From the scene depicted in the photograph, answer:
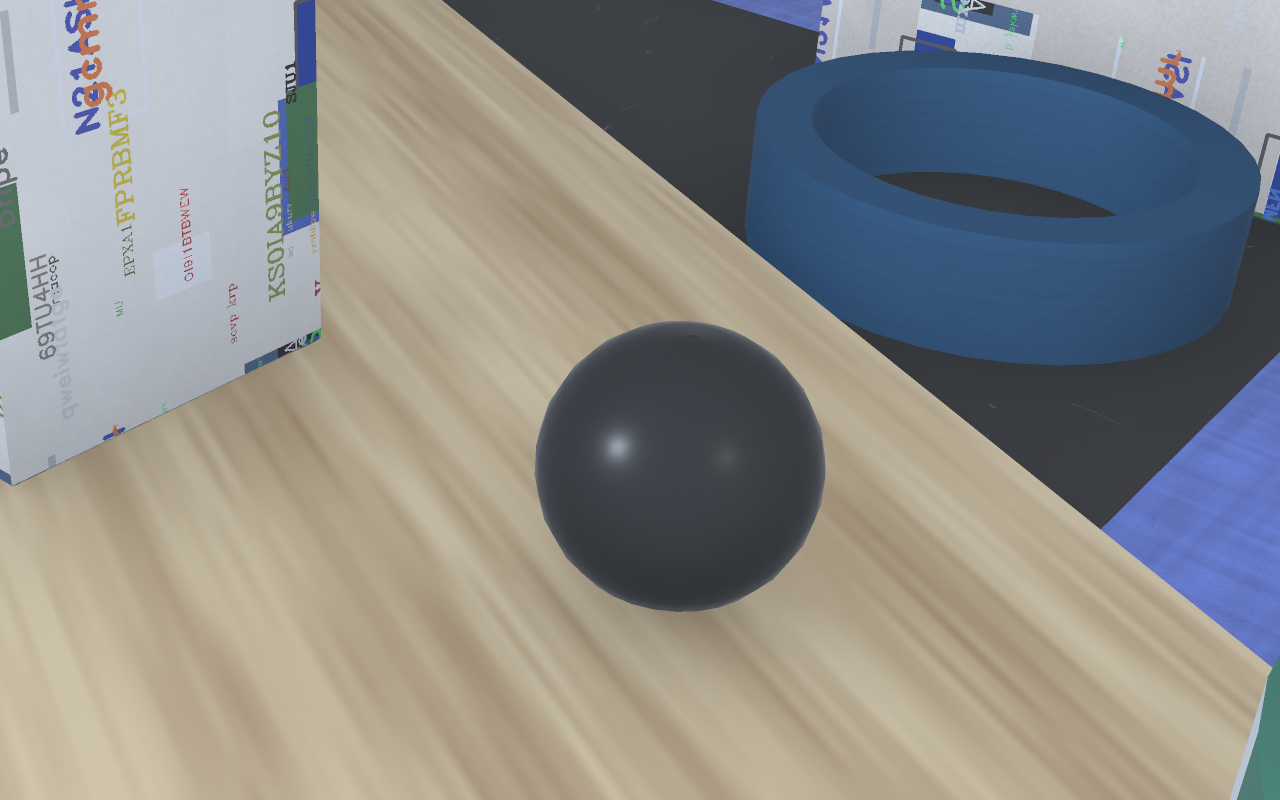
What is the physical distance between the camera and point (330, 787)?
8.04 inches

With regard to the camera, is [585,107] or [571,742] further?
[585,107]

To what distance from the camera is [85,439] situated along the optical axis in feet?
0.846

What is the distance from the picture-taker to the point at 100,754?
206 millimetres

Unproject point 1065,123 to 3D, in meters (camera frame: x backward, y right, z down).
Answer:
(-0.388, 0.091, -0.059)

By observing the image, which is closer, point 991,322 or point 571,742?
point 571,742

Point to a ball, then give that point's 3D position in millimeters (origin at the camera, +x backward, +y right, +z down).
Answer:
(680, 466), at (-214, 5, 8)

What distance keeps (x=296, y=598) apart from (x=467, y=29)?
0.225 meters

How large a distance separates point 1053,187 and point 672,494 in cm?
20.9

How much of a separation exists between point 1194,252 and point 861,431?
0.275ft

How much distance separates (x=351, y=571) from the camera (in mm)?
240

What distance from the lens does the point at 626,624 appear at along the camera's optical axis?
23.4 centimetres

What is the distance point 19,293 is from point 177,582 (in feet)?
0.143

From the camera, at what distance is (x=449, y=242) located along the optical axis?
328 mm

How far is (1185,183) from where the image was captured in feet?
1.187

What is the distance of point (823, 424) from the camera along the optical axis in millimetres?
282

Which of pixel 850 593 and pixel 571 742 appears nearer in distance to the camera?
pixel 571 742

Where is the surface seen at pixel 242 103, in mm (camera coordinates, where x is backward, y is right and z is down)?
(-259, -57, -42)
